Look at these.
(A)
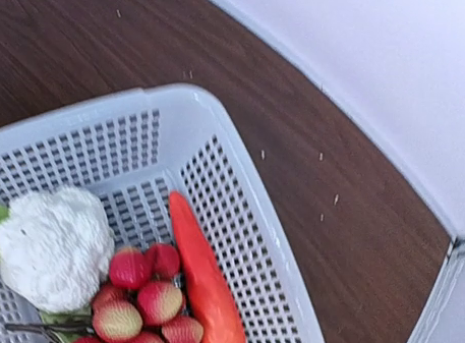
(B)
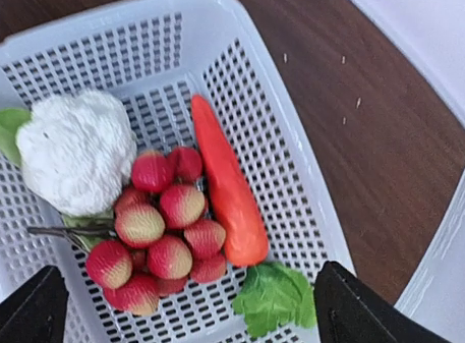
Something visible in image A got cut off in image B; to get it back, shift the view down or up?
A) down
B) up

B

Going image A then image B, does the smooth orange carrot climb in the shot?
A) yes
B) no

A

